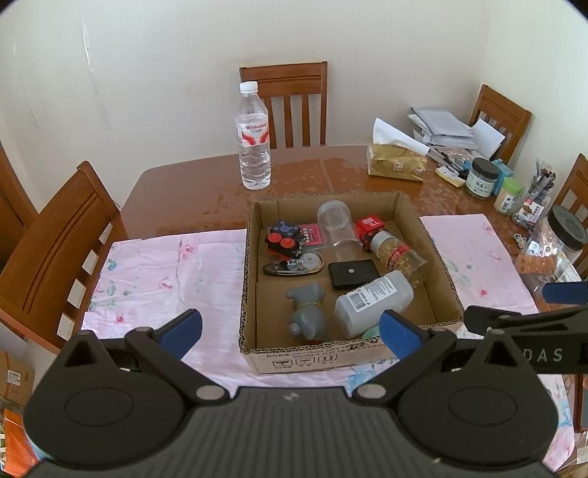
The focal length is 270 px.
### Compare the depth of the red toy located at column 369, row 228 and pixel column 170, row 377. Which is farther?
The red toy located at column 369, row 228.

### Would you say the barcode located at column 356, row 301 lies more than 10 cm from where the camera is? Yes or no?
Yes.

### Which is closer: pixel column 429, row 182, the tape measure located at column 294, row 265?
The tape measure located at column 294, row 265.

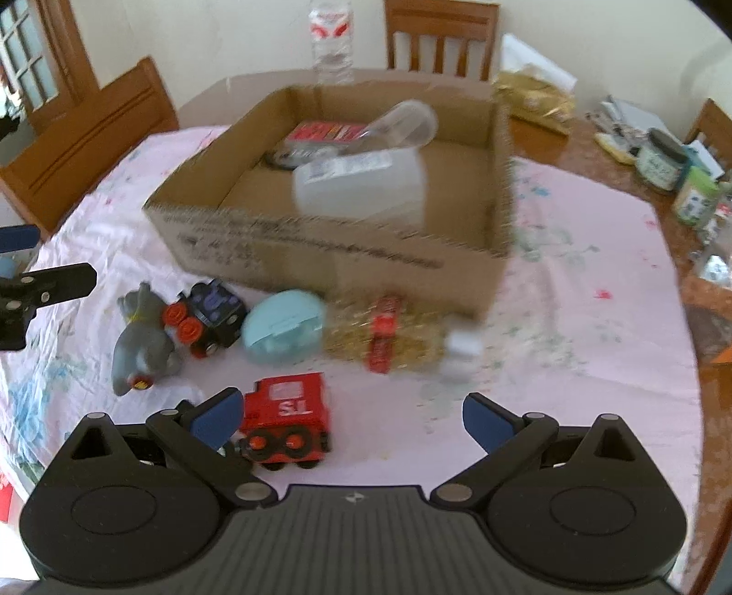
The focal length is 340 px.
### Compare the depth of pixel column 433, row 480 and the jug located at column 361, row 182. Which is farther?
The jug located at column 361, row 182.

### Would you say the egg located at column 284, row 331 lies more than 40 cm from where the camera is? Yes or no?
No.

### Which is closer: pixel column 131, row 175, the box located at column 330, row 256?
The box located at column 330, row 256.

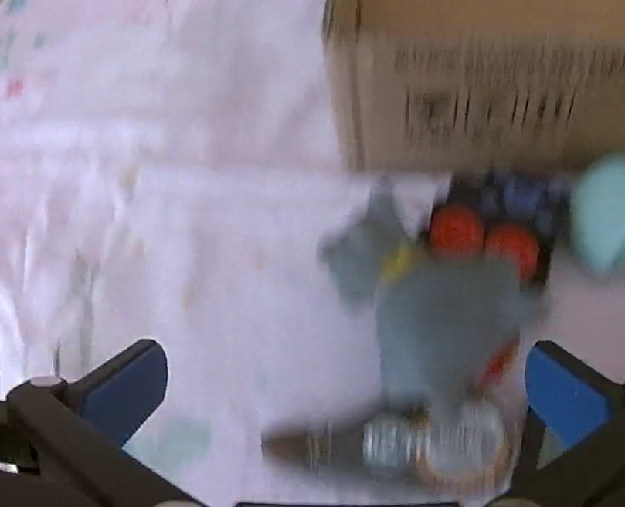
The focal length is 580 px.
### Compare the depth of the pink floral cloth located at column 45, row 194 and pixel column 1, row 76. Which is farther?
Pixel column 1, row 76.

### Would you say pixel column 80, row 7 lies more than 20 cm from where the camera is? Yes or no?
Yes.

### Which is closer: pixel column 476, row 298, pixel column 160, row 501?
Pixel column 160, row 501.

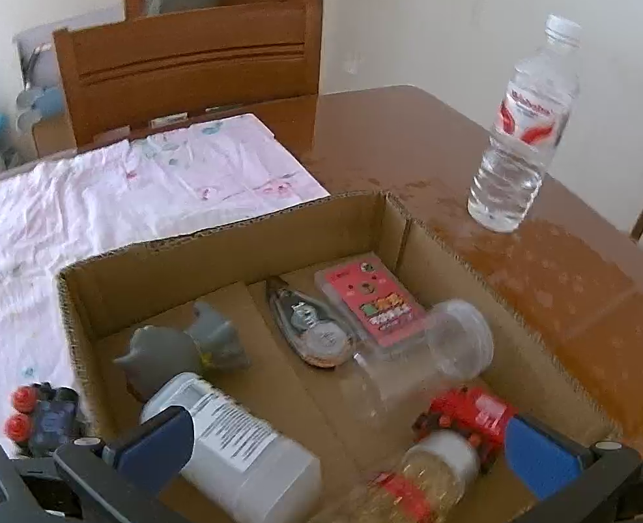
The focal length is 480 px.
### Compare the depth of pixel column 427, row 37 and the white bottle located at column 238, row 451. Which is farther?
Pixel column 427, row 37.

### Would you say the red label located at column 414, row 497 lies more than 30 cm from where the camera is? Yes or no?
No.

### Which is closer: the red toy located at column 469, row 412, pixel column 143, row 287?
The red toy located at column 469, row 412.

